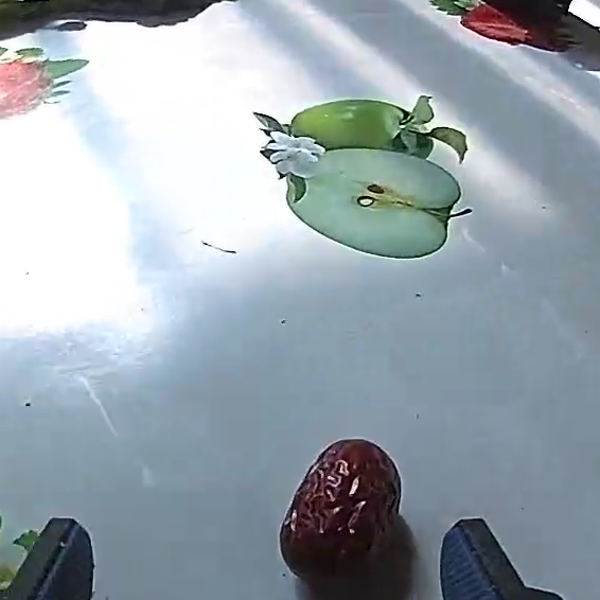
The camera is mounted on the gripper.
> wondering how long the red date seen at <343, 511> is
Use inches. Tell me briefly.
Best guess, 1.2 inches.
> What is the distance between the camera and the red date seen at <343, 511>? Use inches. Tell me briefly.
4.9 inches or so.
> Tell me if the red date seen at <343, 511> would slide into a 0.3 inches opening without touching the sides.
Nope.
